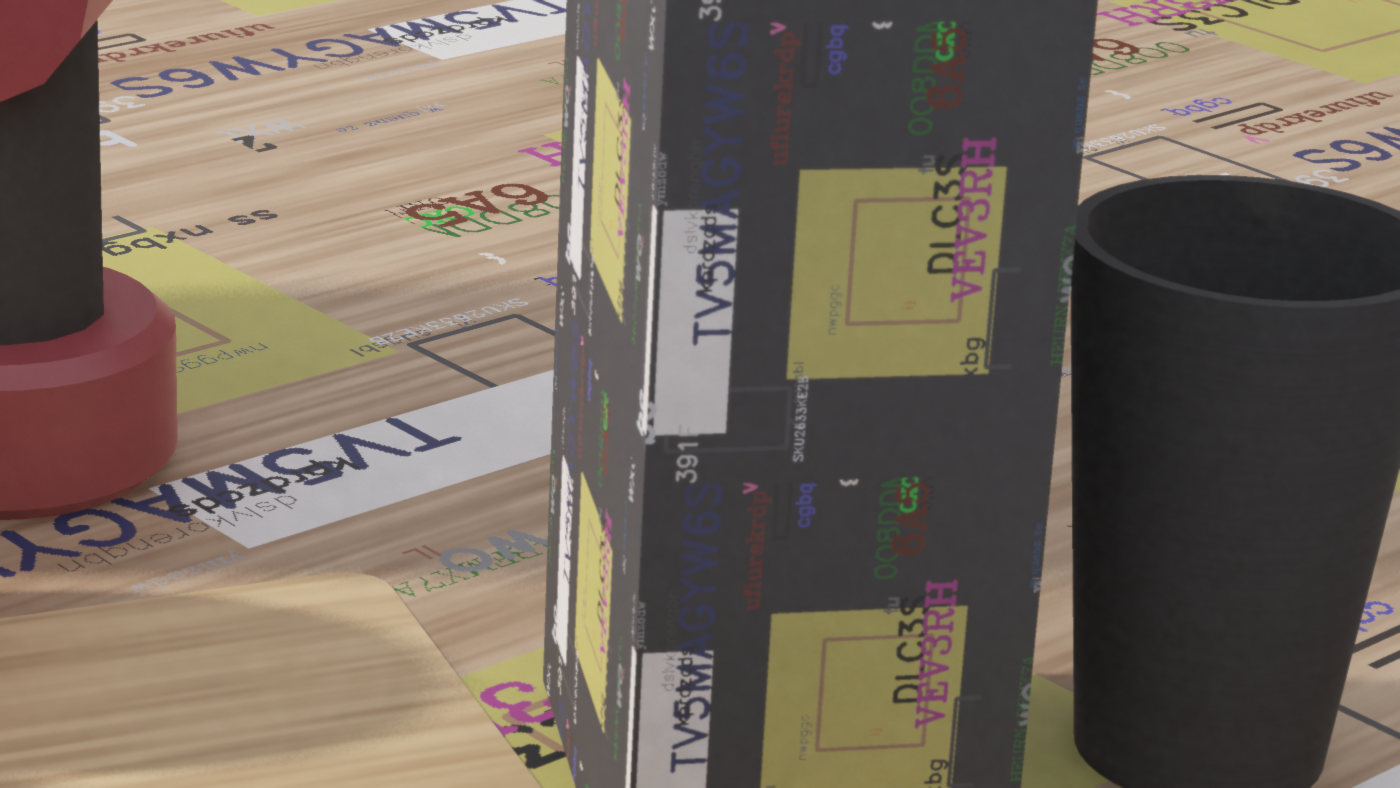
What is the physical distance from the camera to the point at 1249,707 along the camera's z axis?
0.61m

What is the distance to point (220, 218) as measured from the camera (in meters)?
0.88

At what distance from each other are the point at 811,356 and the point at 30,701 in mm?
188

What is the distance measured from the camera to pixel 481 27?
104.7 cm

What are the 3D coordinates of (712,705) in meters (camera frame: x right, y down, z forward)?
(0.002, 0.051, 0.552)

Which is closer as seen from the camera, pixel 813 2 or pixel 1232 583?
pixel 813 2

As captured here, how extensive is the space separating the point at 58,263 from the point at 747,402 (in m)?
0.22

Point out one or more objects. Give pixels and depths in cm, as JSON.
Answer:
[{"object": "cup", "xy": [1226, 471], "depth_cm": 58.6}]

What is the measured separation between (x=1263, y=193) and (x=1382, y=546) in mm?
128

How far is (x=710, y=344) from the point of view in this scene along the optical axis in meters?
0.53

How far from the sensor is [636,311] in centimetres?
53.6

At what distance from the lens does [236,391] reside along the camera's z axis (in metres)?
0.78

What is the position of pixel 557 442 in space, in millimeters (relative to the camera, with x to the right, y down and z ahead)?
(-26, 9, 623)

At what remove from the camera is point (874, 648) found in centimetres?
55.3

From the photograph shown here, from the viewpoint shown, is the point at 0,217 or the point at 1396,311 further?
the point at 0,217

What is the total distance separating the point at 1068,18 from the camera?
51.6cm

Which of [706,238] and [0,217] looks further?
[0,217]

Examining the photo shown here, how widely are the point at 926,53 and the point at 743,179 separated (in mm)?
34
